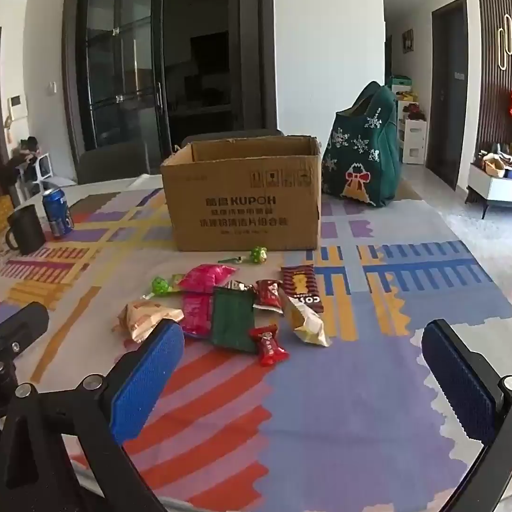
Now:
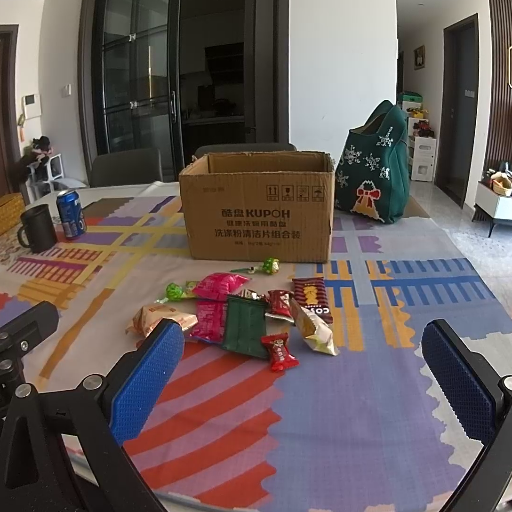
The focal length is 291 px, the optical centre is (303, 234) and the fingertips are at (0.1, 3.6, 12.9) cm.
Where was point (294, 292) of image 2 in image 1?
[283, 281]
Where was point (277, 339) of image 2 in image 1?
[266, 331]
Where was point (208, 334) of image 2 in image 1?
[194, 329]
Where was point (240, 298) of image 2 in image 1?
[227, 290]
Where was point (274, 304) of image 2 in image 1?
[262, 294]
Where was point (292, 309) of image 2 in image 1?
[280, 299]
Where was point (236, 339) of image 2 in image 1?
[223, 332]
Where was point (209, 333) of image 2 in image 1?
[195, 328]
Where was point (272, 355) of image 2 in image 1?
[261, 348]
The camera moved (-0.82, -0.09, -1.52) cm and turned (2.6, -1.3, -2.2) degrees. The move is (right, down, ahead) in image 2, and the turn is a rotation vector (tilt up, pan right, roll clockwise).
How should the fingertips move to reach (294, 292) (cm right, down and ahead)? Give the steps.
Match in image 1: (283, 281)
Lens distortion: small
With the camera's turn undone = (283, 281) rotated by (-2.6, 1.3, 2.2) degrees = (287, 294)
Shift in x = 287 − 294 = -7 px, too small to triangulate
Depth ≈ 38.5 cm
Right of the camera ≈ -1.1 cm
Down from the camera ≈ 7.8 cm
From the fingertips = (right, down, depth) − fingertips = (-1.1, 7.8, 38.5) − (0.1, 3.6, 12.9) = (-1.2, 4.2, 25.6) cm
Between the fingers? no
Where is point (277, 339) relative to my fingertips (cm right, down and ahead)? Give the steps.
Match in image 1: (266, 331)
Lens distortion: small
With the camera's turn undone = (266, 331) rotated by (-2.6, 1.3, 2.2) degrees = (268, 344)
Shift in x = 268 − 277 = -9 px, too small to triangulate
Depth ≈ 29.8 cm
Right of the camera ≈ -2.7 cm
Down from the camera ≈ 11.3 cm
From the fingertips = (right, down, depth) − fingertips = (-2.7, 11.3, 29.8) − (0.1, 3.6, 12.9) = (-2.8, 7.7, 16.9) cm
Between the fingers? no
